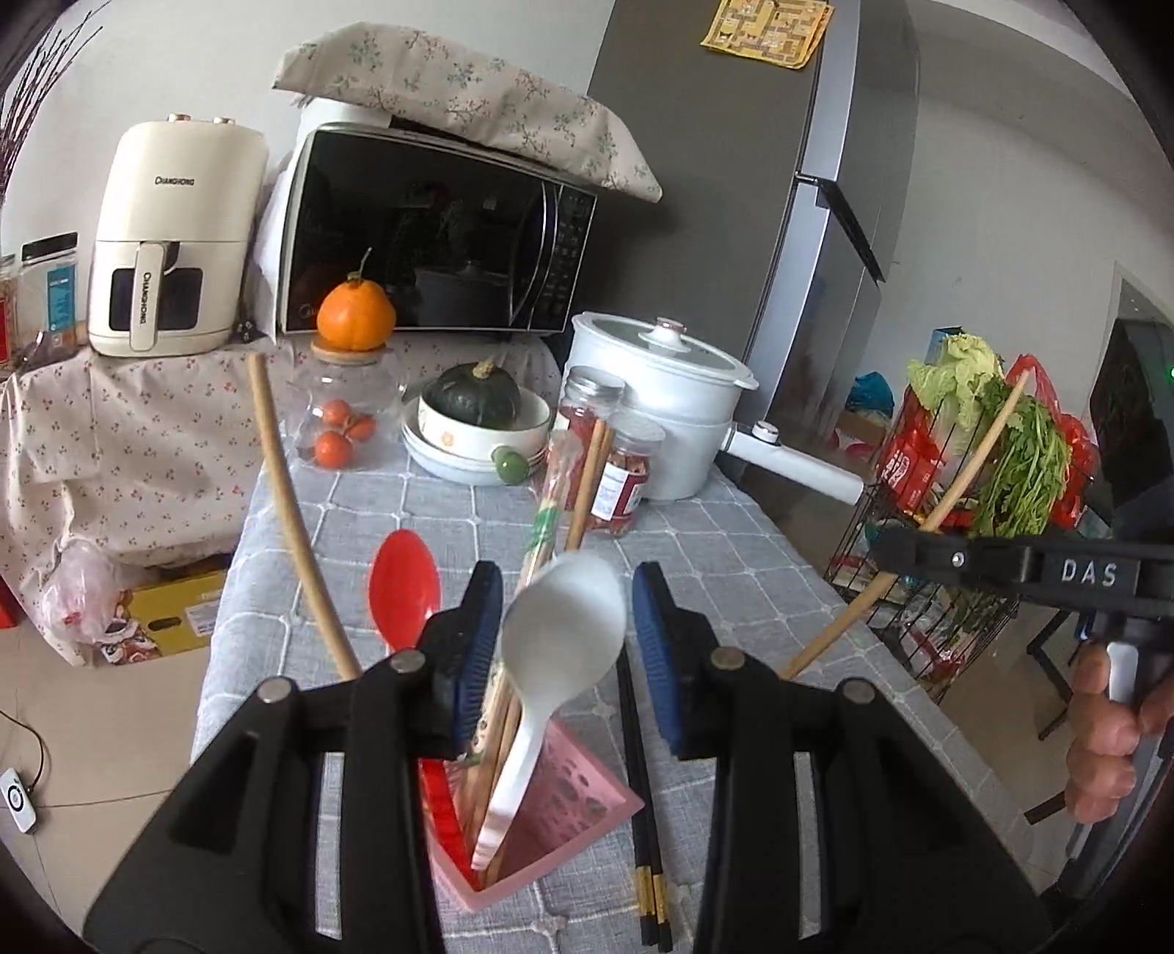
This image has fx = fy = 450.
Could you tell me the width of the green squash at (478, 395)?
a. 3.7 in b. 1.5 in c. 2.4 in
a
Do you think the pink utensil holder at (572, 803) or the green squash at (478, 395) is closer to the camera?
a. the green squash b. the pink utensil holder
b
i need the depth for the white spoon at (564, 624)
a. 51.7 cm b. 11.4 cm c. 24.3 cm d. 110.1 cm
b
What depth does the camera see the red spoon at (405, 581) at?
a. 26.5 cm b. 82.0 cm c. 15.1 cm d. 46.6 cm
c
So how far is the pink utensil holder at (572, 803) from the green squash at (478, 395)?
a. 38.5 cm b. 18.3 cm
a
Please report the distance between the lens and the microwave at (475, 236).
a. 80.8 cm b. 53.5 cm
b
